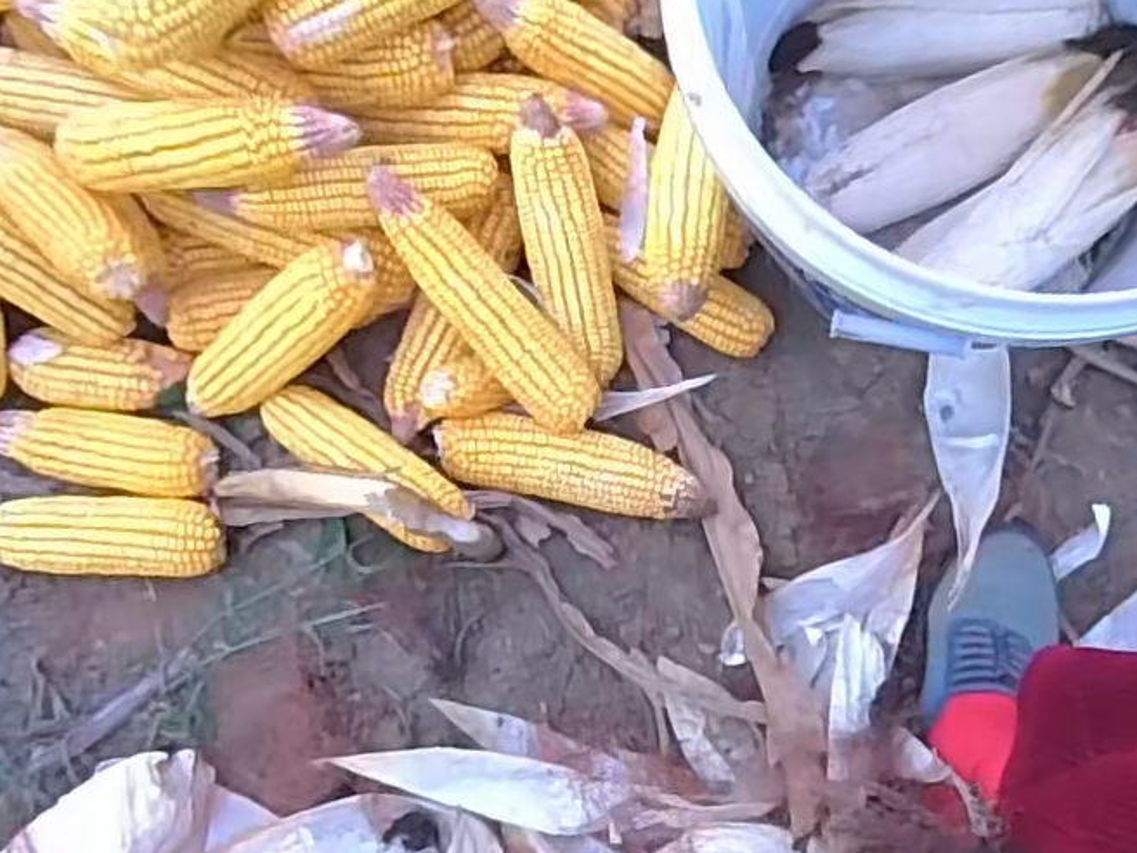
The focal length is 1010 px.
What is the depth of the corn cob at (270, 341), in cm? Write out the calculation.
Opposite edges: (191, 412), (369, 250)
Actual size ≈ 15.9 cm
Size in the image = √((369 − 191)² + (412 − 250)²) = 241 px
Depth = focal length × actual size / size in the image = 1010 × 15.9 / 241 = 66.6 cm
